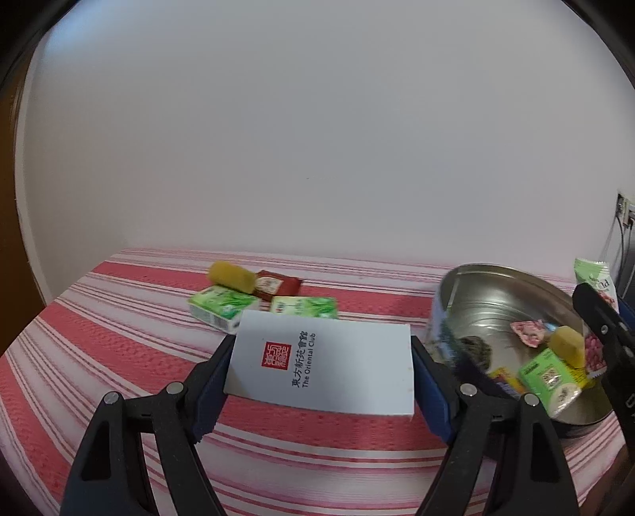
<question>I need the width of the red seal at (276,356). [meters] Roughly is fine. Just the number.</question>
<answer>0.01</answer>
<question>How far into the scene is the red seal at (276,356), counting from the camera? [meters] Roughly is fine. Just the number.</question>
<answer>0.09</answer>
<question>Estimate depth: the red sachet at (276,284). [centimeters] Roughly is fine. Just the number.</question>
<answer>31</answer>
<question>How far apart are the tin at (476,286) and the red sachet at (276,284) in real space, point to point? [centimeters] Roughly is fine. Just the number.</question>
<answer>27</answer>
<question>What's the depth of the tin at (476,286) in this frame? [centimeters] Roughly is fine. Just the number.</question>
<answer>29</answer>
